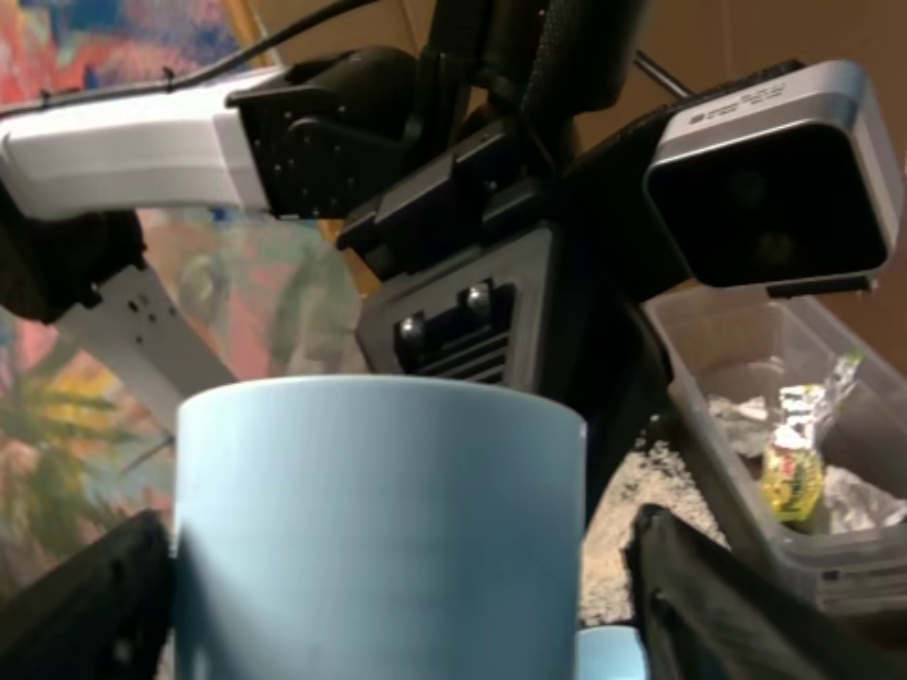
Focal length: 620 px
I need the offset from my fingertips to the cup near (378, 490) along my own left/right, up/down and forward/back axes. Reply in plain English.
You'd move 0.1 centimeters to the left, 1.9 centimeters up and 0.7 centimeters back.

